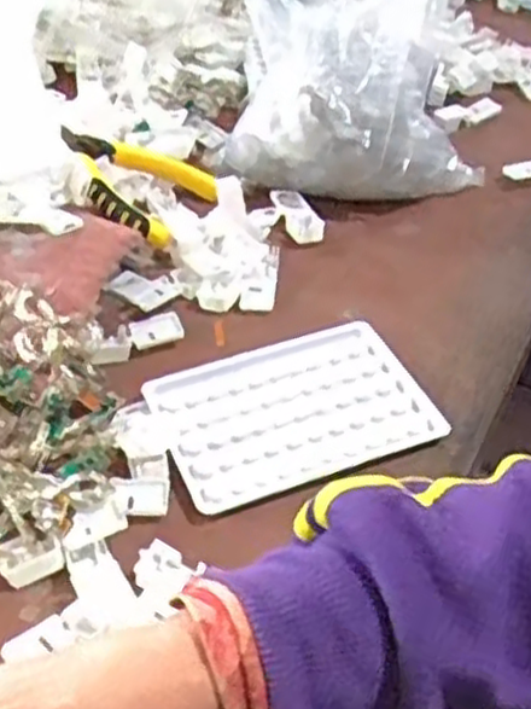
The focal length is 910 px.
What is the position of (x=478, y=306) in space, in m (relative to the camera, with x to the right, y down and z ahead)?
(0.125, -0.028, 0.530)

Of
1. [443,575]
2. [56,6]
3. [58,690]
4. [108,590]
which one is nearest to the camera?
[58,690]

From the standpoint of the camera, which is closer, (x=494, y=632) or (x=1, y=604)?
(x=494, y=632)

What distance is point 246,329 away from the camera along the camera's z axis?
0.520m

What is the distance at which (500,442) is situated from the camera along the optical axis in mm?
1003

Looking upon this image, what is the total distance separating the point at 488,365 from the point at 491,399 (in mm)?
28

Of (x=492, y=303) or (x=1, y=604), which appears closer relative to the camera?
(x=1, y=604)

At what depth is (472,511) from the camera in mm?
303

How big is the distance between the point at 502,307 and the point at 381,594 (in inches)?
11.61

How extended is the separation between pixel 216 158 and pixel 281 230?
3.70 inches

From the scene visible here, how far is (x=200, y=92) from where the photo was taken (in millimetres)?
736

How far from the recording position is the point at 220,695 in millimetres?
254

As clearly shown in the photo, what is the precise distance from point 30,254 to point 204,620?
290mm

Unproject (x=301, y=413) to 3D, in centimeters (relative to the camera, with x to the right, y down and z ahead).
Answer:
(1.8, 3.0, 46.4)

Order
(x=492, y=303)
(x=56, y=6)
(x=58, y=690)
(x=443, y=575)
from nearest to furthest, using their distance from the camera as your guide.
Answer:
(x=58, y=690)
(x=443, y=575)
(x=492, y=303)
(x=56, y=6)

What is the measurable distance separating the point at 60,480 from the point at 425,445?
0.172 metres

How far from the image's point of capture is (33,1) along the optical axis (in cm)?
74.8

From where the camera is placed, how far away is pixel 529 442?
3.275ft

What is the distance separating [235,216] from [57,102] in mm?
250

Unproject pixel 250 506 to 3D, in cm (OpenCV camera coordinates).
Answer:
(-0.7, 7.0, 41.7)

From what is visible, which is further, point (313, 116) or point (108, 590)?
point (313, 116)

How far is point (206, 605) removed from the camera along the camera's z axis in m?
0.264

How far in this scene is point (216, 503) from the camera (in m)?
0.417
